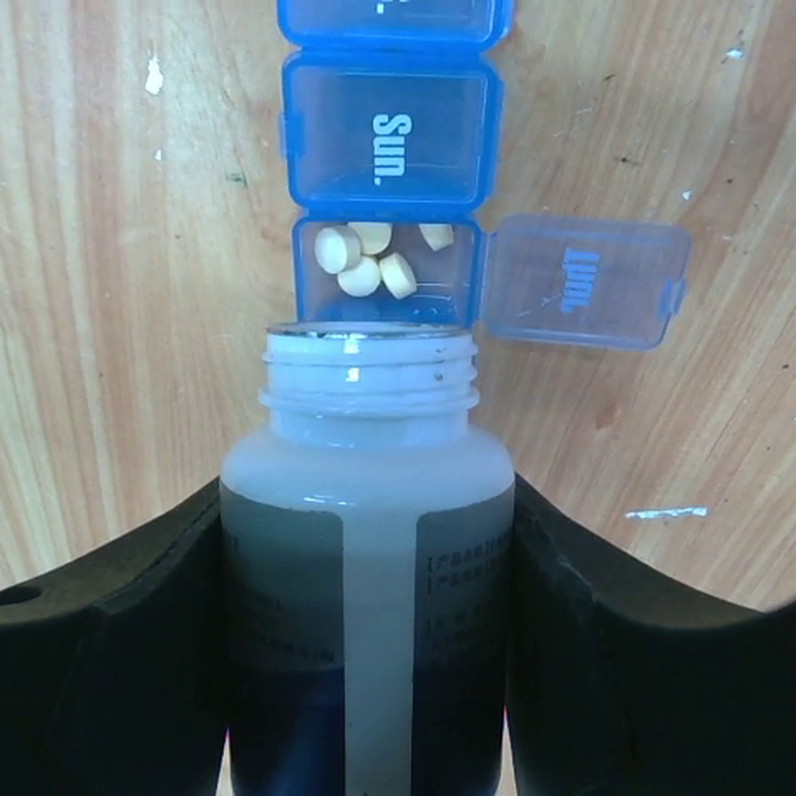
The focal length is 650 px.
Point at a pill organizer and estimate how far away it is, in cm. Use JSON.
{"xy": [475, 25], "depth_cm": 10.8}
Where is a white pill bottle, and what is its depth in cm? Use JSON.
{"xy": [367, 504], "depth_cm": 8.9}
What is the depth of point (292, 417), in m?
0.098
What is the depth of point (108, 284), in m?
0.158
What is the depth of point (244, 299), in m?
0.161
